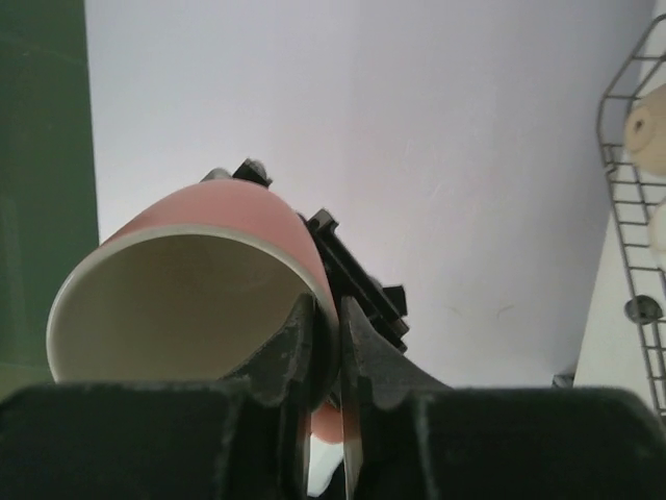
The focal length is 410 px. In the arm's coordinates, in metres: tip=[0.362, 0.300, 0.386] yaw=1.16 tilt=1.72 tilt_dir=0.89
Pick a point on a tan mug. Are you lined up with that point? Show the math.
Tan mug: at (198, 281)
Spot straight below the gripper: (331, 295)
Offset right in the image ≈ 0.016 m, after correcting for the viewing angle (in raw pixels, the point is left of the landing spot)
Offset up in the image ≈ 0.015 m
Image right, in the arm's axes = (cos(yaw), sin(yaw)) = (cos(1.16), sin(1.16)) = (0.399, 0.917)
Image up, in the arm's axes = (-sin(yaw), cos(yaw)) = (-0.917, 0.399)
Move = offset right * image right + offset up * image up = 0.016 * (0.399, 0.917) + 0.015 * (-0.917, 0.399) = (-0.007, 0.021) m
New position = tip + move = (0.362, 0.300) + (-0.007, 0.021) = (0.355, 0.321) m
Distance to move = sqrt((-0.007)^2 + 0.021^2) = 0.022 m
Lined up (within 0.02 m)? 0.022 >= 0.02, so no
